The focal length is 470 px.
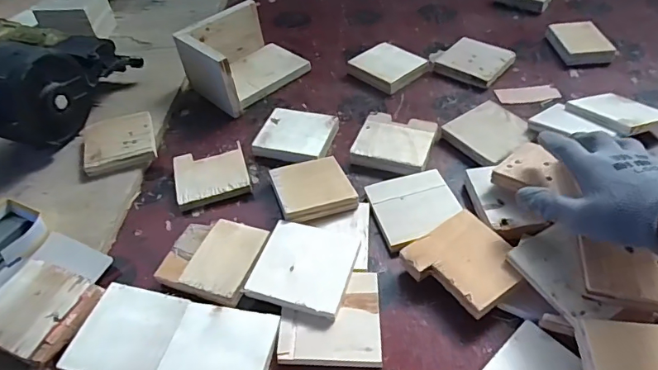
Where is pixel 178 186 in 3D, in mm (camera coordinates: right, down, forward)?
(-178, 1, 561)

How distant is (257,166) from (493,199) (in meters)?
0.285

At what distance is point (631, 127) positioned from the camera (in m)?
0.544

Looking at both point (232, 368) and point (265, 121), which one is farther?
point (265, 121)

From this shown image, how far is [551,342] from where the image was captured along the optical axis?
0.399 metres

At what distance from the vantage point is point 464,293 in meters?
0.420

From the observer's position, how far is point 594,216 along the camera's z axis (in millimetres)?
380

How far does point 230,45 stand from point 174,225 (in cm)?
32.7

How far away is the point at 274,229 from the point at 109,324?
17.7 cm

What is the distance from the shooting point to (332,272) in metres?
0.454

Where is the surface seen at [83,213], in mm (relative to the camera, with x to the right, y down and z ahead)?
(-287, 33, 555)

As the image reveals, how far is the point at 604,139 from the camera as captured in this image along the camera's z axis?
436mm

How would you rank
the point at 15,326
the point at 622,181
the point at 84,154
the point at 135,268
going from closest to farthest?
1. the point at 622,181
2. the point at 15,326
3. the point at 135,268
4. the point at 84,154

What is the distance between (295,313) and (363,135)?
25.2 centimetres

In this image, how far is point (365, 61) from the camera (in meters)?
0.720

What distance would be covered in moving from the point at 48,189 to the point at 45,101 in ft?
0.357

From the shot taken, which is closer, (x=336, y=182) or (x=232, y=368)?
(x=232, y=368)

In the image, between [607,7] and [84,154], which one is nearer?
[84,154]

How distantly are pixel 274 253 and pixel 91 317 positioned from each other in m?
0.180

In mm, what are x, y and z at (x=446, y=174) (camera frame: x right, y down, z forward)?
(140, -12, 561)

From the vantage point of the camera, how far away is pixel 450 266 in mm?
441

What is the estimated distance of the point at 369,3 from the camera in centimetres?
89.8

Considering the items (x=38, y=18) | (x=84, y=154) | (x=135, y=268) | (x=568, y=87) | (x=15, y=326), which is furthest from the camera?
(x=38, y=18)
